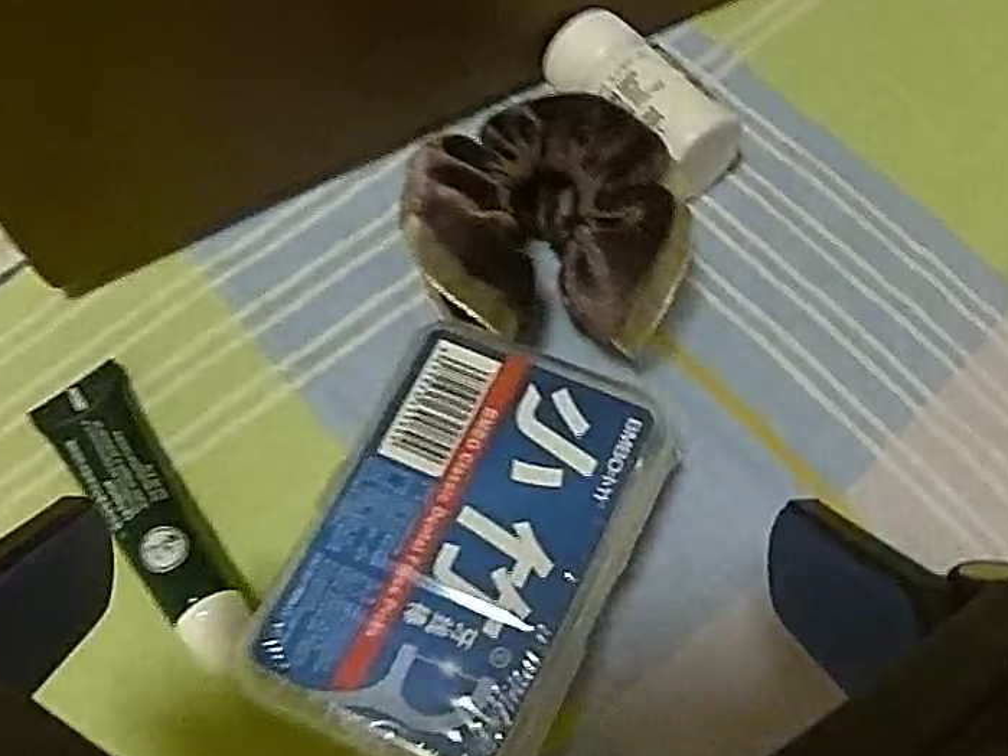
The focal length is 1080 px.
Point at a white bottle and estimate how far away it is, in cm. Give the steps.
Position in the image: (602, 55)
Opposite edges: (559, 30), (727, 168)
Span in the image = sqrt((727 - 559)**2 + (168 - 30)**2) = 217 px
Actual span ~ 5.3 cm
Distance = focal length * actual span / span in the image = 1080 * 5.3 / 217 = 26.4 cm
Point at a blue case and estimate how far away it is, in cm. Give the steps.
Position in the image: (433, 615)
Opposite edges: (335, 483), (592, 621)
Span in the image = sqrt((592 - 335)**2 + (621 - 483)**2) = 292 px
Actual span ~ 5.4 cm
Distance = focal length * actual span / span in the image = 1080 * 5.4 / 292 = 20.0 cm
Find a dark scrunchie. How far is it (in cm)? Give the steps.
Position in the image: (570, 172)
Opposite edges: (402, 195), (689, 236)
Span in the image = sqrt((689 - 402)**2 + (236 - 195)**2) = 290 px
Actual span ~ 6.0 cm
Distance = focal length * actual span / span in the image = 1080 * 6.0 / 290 = 22.3 cm
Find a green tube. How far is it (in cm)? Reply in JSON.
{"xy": [97, 426], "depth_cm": 23.3}
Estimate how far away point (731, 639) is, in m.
0.203
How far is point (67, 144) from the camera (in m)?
0.218
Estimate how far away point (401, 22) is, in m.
0.235
